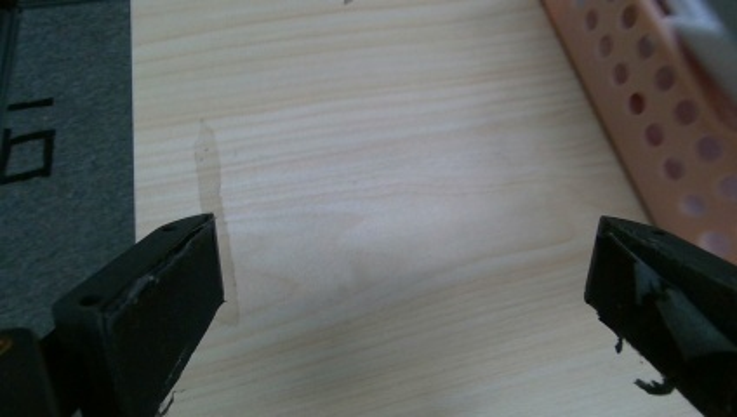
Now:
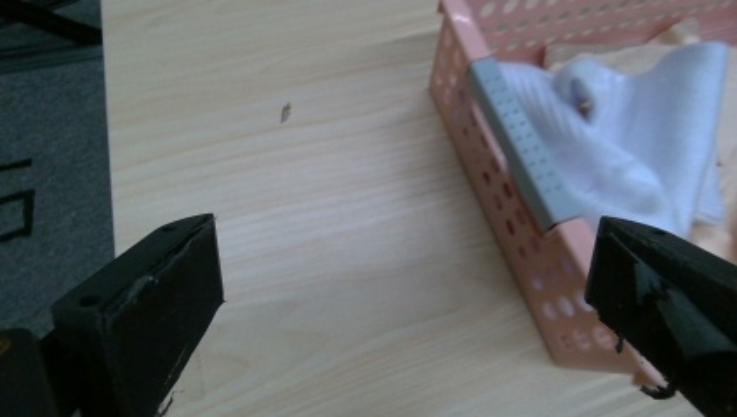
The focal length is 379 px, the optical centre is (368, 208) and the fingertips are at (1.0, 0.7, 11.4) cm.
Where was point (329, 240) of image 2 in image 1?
[402, 144]
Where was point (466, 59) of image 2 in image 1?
out of view
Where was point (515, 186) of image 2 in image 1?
[690, 63]
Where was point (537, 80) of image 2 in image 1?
out of view
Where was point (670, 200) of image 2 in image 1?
out of view
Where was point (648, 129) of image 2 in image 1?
out of view
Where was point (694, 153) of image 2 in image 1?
out of view
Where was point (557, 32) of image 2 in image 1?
out of view
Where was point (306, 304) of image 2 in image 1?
[373, 219]
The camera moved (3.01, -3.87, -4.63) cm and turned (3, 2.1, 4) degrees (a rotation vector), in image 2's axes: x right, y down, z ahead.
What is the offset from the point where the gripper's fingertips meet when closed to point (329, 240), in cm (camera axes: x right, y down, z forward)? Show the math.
In image 1: (402, 144)
Lens distortion: small
With the camera's turn undone = (402, 144) rotated by (-3, -2.1, -4) degrees = (384, 163)
Shift in y = 163 - 240 = -77 px
Pixels from centre = 163 - 208 = -45 px
Depth = (focal length × move down - pixels from centre × move ahead) / shift = (379 × (-3.87) - (-45) × (-4.63)) / (-77) = (-1466.73 - 208.35) / (-77) = -1675.08 / (-77) = 21.8 cm
Right of the camera = (x - centre x) × depth / focal length = (329 - 368) × 21.8 / 379 = -2.2 cm
Down from the camera = (y - centre y) × depth / focal length = (240 - 208) × 21.8 / 379 = 1.8 cm
From the fingertips = (right, down, depth) - fingertips = (-2.2, 1.8, 21.8) - (1.0, 0.7, 11.4) = (-3.2, 1.1, 10.4) cm
If I closed now, would that point be between the fingertips? no
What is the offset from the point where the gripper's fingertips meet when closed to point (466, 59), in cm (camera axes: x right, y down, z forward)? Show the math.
In image 1: out of view, so can't triangulate
Depth by eye ≈ 16.8 cm
Right of the camera = (x - centre x) × depth / focal length = (466 - 368) × 16.8 / 379 = 4.3 cm
Down from the camera = (y - centre y) × depth / focal length = (59 - 208) × 16.8 / 379 = -6.6 cm
From the fingertips = (right, down, depth) - fingertips = (4.3, -6.6, 16.8) - (1.0, 0.7, 11.4) = (3.3, -7.3, 5.4) cm
If I closed now, would that point be between the fingertips? no
